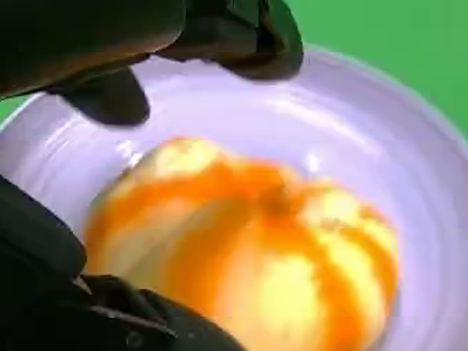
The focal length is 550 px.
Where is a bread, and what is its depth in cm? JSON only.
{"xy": [258, 253], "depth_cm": 16.3}
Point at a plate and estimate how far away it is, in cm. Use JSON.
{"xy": [437, 197], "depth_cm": 22.3}
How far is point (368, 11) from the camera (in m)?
0.338
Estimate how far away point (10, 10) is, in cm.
6.5
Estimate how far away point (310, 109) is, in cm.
26.4
